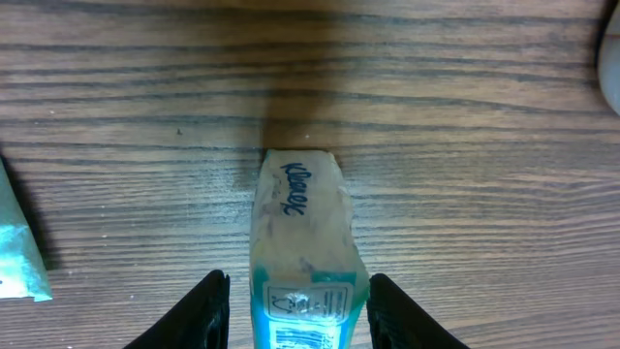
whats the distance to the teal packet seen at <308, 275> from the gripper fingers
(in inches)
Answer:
approx. 1.0 in
